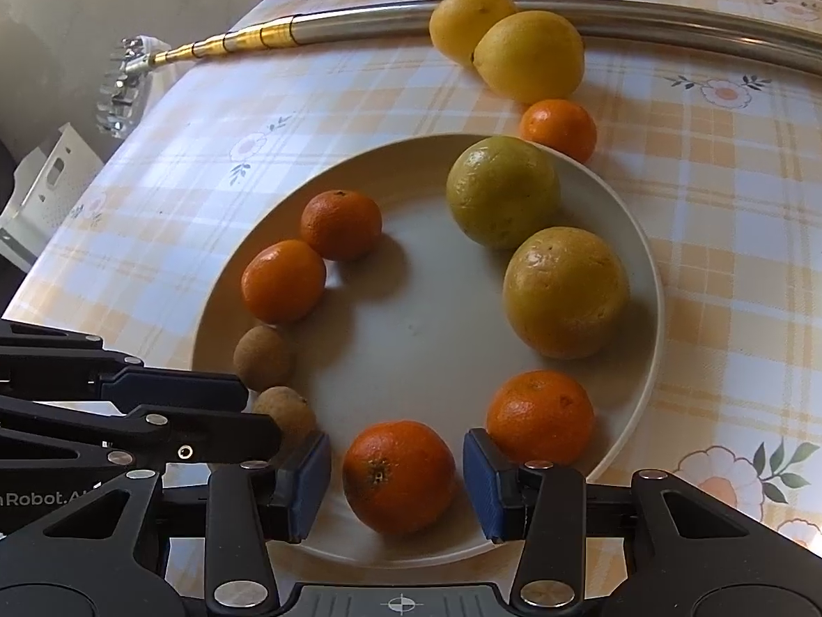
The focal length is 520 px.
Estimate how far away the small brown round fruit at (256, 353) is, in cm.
22.2
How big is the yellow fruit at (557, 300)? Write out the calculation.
True span: about 4.5 cm
Opposite edges: (534, 348), (592, 233)
Span in the image = sqrt((592 - 534)^2 + (348 - 233)^2) = 129 px
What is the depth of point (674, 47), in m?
0.27
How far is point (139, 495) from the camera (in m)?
0.08
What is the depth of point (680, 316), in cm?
18.9
